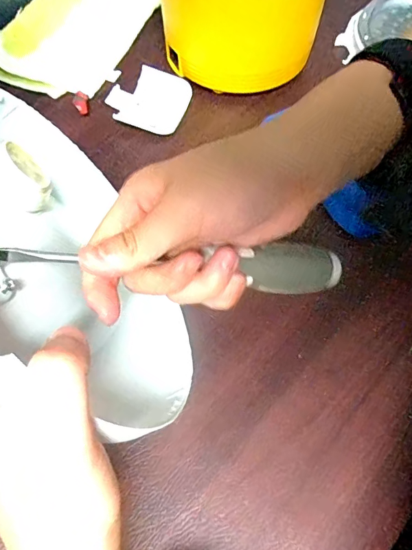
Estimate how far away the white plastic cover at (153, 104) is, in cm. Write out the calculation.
Endpoints: (113, 86), (185, 112)
Real span ≈ 7.6 cm
Apparent span = √((185 − 113)² + (112 − 86)²) = 77 px
Focal length ≈ 440 px
Distance = focal length × real span / apparent span = 440 × 7.6 / 77 = 43.4 cm
